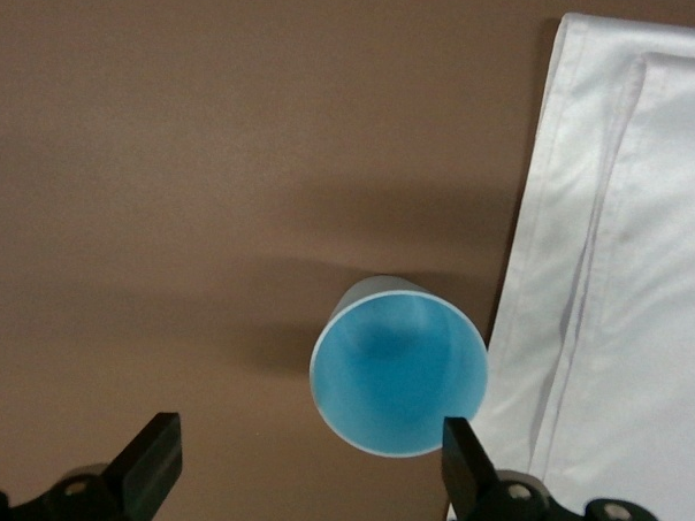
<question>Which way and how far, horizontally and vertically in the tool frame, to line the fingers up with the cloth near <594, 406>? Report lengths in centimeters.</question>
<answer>16.9 centimeters to the right, then 3.4 centimeters down</answer>
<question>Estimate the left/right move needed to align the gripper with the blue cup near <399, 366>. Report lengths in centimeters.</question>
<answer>4.5 centimeters to the right</answer>
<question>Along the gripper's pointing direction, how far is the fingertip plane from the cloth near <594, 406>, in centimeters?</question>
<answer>roughly 11.1 centimeters</answer>
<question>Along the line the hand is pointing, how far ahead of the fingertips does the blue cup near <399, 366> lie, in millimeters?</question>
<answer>roughly 100 millimeters</answer>
